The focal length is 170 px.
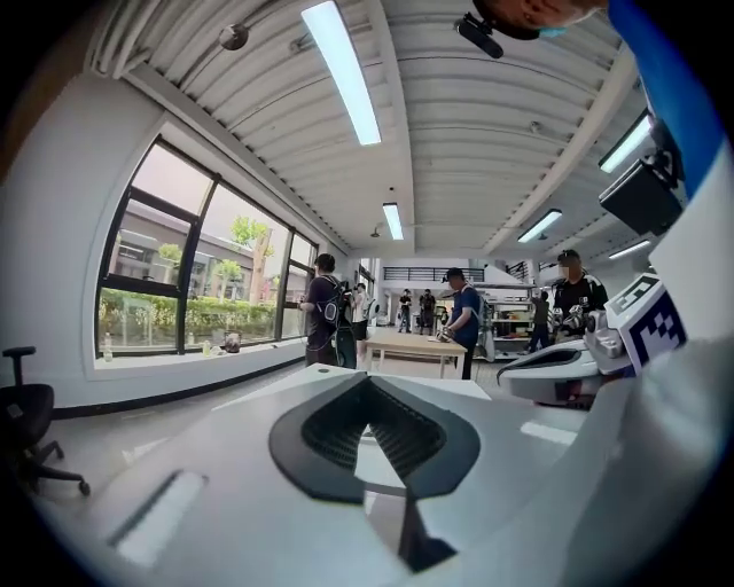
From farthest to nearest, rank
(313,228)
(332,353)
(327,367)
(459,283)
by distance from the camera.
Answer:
(313,228), (459,283), (332,353), (327,367)

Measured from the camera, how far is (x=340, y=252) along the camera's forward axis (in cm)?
469.4

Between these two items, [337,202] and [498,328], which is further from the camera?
[498,328]

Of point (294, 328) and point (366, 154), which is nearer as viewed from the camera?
point (366, 154)

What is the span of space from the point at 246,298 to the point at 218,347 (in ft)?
2.747

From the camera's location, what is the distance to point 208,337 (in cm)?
173.2

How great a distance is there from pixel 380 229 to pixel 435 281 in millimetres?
2834

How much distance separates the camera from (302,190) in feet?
8.206

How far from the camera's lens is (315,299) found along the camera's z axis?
1518mm

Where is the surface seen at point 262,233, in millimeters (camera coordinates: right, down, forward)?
(-1704, -969, 2537)

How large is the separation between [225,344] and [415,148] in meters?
3.351

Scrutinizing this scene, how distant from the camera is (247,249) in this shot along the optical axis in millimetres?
2296

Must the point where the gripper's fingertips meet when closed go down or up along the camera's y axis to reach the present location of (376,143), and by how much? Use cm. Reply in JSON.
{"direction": "up", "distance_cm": 172.1}

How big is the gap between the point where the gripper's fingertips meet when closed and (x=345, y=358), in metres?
1.690

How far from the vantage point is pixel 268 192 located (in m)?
2.167

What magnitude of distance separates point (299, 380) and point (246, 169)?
253.6 cm

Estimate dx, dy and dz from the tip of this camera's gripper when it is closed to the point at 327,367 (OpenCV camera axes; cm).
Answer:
(-20.2, 33.8, 72.7)

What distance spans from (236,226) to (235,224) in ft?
0.122

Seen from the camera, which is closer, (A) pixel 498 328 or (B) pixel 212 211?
(B) pixel 212 211

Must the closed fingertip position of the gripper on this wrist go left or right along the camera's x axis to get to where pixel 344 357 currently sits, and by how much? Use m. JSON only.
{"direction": "left", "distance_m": 0.213}

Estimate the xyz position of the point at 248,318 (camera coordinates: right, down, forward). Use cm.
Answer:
(-181.9, 41.4, 238.2)

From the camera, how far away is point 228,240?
1978 mm

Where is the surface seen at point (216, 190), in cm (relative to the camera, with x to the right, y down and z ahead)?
(-194.4, -132.1, 164.4)

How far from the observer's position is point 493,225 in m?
2.895

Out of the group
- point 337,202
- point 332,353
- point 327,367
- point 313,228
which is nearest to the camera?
point 327,367

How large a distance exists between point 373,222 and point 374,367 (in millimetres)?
2976

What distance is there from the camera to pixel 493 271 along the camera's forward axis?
17.320 feet
